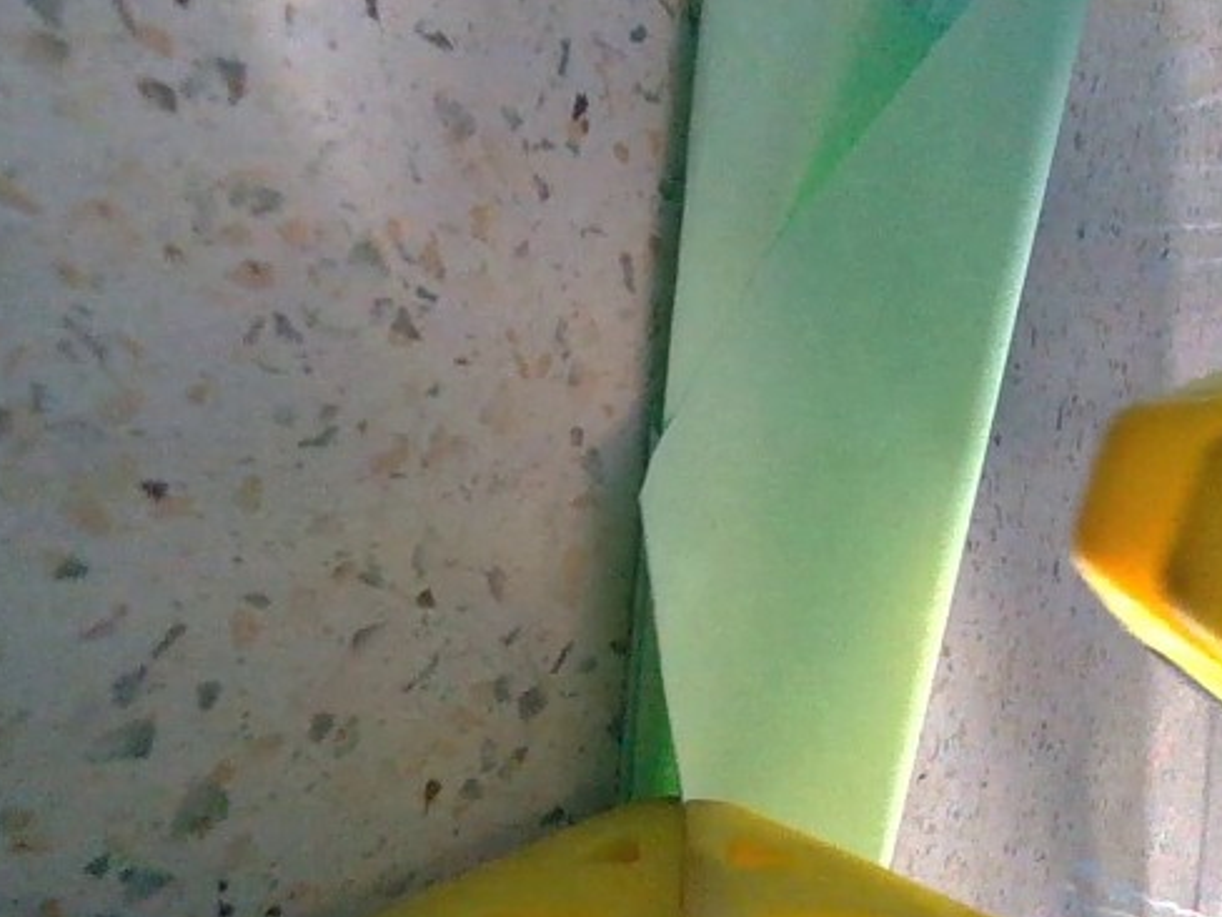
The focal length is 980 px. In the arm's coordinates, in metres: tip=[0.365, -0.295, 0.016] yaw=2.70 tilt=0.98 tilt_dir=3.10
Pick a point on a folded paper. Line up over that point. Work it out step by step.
Folded paper: at (842, 402)
Going straight down, the gripper lands at: (625, 834)
Gap right in the picture ≈ 0.032 m
Gap up in the picture ≈ 0.042 m
Picture right, in the arm's axes = (cos(yaw), sin(yaw)) = (cos(2.70), sin(2.70)) = (-0.904, 0.427)
Picture up, in the arm's axes = (-sin(yaw), cos(yaw)) = (-0.427, -0.904)
Move = gap right × picture right + gap up × picture up = 0.032 × (-0.904, 0.427) + 0.042 × (-0.427, -0.904) = (-0.047, -0.024) m
Goal = tip + move = (0.365, -0.295) + (-0.047, -0.024) = (0.318, -0.319) m
Length of the move = √((-0.047)² + (-0.024)²) = 0.053 m
Lined up already (within 0.02 m)? 0.053 ≥ 0.02, so no
